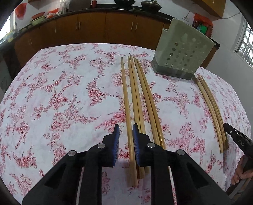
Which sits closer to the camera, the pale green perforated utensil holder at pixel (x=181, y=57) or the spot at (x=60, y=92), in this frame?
spot at (x=60, y=92)

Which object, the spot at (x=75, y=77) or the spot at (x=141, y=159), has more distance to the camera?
spot at (x=75, y=77)

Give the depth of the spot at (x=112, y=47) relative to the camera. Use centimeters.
27.2

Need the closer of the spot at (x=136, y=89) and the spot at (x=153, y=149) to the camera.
spot at (x=153, y=149)

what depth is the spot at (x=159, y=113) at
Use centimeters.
15.7

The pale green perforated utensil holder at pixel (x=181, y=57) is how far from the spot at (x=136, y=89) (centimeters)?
13.5

